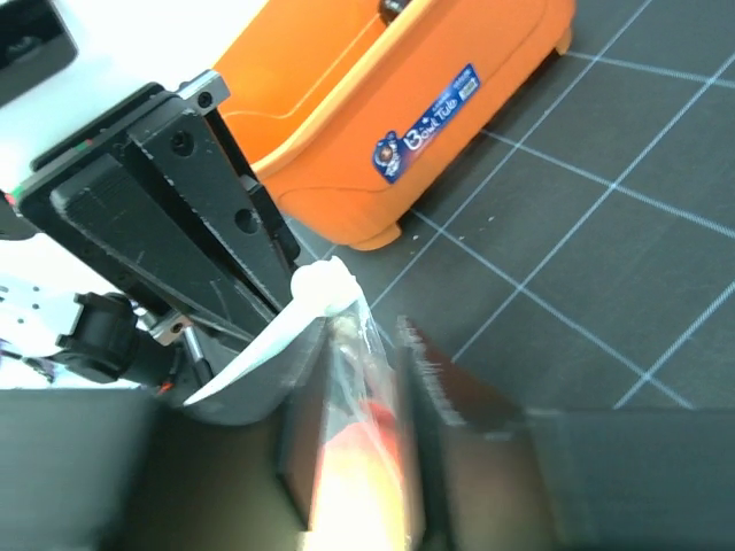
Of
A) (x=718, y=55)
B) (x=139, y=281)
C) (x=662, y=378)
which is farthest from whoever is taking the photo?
(x=718, y=55)

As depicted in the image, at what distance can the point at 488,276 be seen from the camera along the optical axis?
37.9 cm

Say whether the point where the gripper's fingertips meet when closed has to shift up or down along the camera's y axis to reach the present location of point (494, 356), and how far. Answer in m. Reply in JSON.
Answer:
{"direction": "down", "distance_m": 0.044}

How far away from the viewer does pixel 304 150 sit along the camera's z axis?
1.103ft

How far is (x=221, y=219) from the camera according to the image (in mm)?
155

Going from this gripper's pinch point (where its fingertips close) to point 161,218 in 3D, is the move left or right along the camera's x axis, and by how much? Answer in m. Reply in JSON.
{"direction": "left", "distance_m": 0.065}

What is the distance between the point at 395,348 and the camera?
39.8 centimetres

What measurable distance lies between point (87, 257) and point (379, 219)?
29.4 cm

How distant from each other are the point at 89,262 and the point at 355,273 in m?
0.328

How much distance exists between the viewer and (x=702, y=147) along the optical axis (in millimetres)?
324

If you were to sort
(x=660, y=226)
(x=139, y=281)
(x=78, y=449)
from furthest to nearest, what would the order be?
(x=660, y=226)
(x=139, y=281)
(x=78, y=449)

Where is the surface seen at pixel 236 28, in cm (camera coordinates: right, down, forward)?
(-20.4, -37.8, 68.2)

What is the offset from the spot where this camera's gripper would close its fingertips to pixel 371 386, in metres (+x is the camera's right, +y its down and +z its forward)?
(0.004, 0.021, 0.009)

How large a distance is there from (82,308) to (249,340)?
382 millimetres

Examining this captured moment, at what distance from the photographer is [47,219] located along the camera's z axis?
0.452ft

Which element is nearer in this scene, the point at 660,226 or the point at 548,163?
the point at 660,226

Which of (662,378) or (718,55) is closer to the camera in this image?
(662,378)

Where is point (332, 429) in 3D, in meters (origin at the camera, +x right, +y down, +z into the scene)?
(-0.013, 0.053, 0.153)

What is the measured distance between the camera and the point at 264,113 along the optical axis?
0.568 meters

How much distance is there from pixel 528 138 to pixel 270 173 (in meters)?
0.244

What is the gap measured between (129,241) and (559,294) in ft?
0.966

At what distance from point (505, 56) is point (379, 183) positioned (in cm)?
15.7

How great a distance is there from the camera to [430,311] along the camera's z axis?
1.301ft

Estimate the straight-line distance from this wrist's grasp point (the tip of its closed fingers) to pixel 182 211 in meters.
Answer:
0.072

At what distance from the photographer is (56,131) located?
0.456 feet

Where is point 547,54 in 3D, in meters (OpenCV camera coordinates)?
(0.168, -0.208, 0.420)

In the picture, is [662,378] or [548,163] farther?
[548,163]
